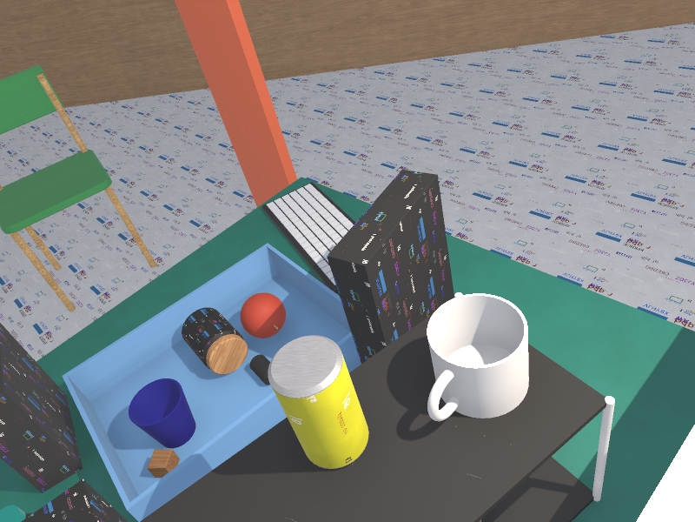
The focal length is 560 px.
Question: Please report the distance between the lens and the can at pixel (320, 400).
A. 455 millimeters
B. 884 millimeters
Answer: A.

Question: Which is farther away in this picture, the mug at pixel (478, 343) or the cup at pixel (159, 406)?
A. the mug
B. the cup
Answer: B.

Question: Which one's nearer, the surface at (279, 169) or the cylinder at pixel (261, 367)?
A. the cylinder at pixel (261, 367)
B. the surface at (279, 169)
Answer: A.

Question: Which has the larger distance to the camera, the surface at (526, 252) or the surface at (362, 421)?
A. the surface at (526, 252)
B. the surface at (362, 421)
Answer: A.

